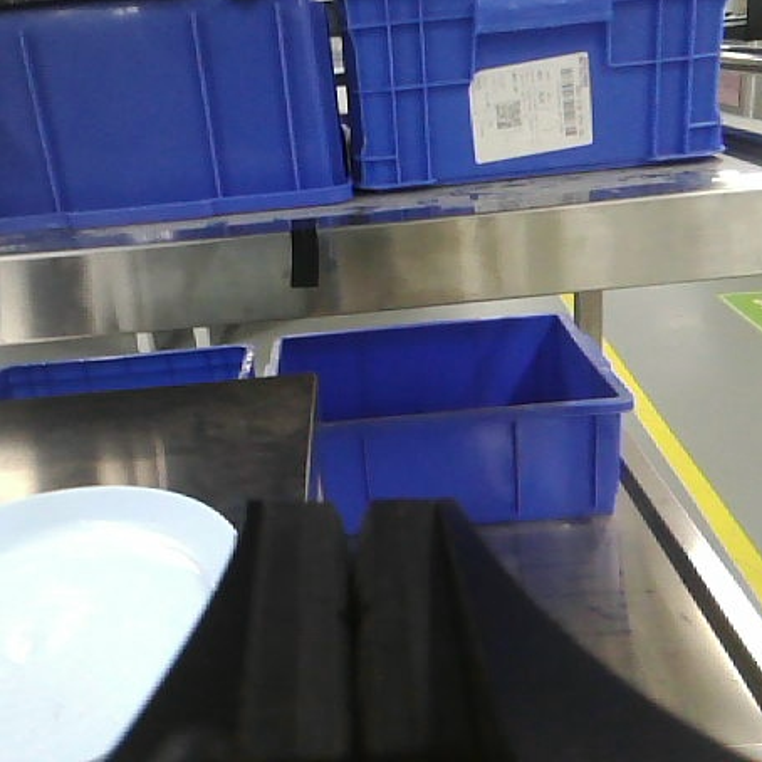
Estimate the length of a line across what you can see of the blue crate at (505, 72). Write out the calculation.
Actual size ≈ 29.0 cm
Edges: (346, 72), (719, 72)
Apparent size = 719 - 346 = 373 px
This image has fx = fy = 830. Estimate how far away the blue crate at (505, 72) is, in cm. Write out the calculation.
Depth = focal length × actual size / apparent size = 830 × 29.0 / 373 = 64.5 cm
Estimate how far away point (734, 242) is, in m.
0.530
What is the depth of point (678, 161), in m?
0.696
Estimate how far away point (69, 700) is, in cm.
31.3
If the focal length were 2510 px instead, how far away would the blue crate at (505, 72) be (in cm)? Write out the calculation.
Depth = focal length × actual size / apparent size = 2510 × 29.0 / 373 = 195.1 cm
